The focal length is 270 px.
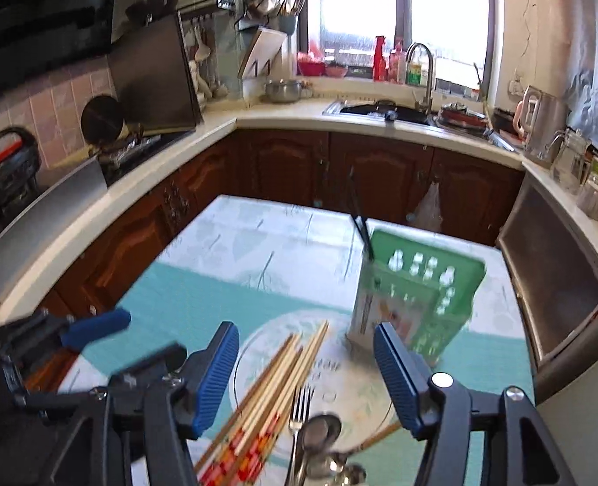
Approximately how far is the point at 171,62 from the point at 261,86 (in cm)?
57.0

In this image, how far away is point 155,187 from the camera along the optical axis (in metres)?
0.605

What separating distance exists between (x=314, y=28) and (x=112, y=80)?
119.0cm

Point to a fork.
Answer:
[296,441]

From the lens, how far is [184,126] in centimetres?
87.6

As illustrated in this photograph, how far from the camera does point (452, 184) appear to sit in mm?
851

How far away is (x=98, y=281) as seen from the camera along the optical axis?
1.512ft

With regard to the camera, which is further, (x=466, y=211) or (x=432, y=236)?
(x=466, y=211)

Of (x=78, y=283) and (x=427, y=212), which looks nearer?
(x=78, y=283)

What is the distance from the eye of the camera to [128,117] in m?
0.913

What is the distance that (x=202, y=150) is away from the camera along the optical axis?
78.0cm

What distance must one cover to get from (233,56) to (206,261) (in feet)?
3.272

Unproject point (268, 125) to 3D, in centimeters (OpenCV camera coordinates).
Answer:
(-11.3, -43.4, 92.0)

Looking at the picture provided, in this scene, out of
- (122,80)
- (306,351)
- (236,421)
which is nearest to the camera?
(236,421)

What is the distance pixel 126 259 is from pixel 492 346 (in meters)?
0.744

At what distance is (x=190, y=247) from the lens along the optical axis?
0.485m

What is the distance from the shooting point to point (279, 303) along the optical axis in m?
0.379

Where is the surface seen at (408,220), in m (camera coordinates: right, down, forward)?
(0.425, -0.089, 0.984)
